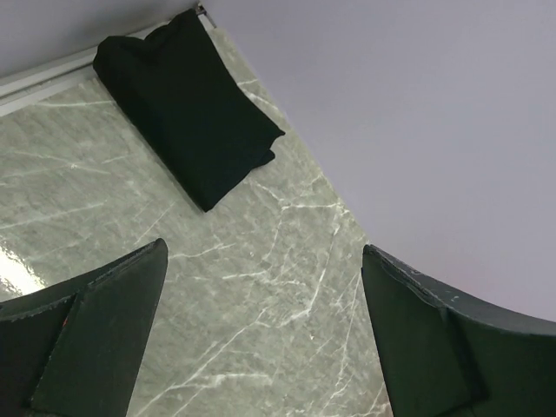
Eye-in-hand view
> Which is at less depth: the point at 36,400 or the point at 15,78?
A. the point at 36,400 B. the point at 15,78
A
> What's the depth to the point at 161,29?
A. 0.28 m B. 0.48 m
B
> Tell me: the point at 486,198 or the point at 14,399, which is nearer the camera?
A. the point at 486,198 B. the point at 14,399
B
> Which is nearer in depth, the point at 240,230 or the point at 382,334?
A. the point at 382,334 B. the point at 240,230
A
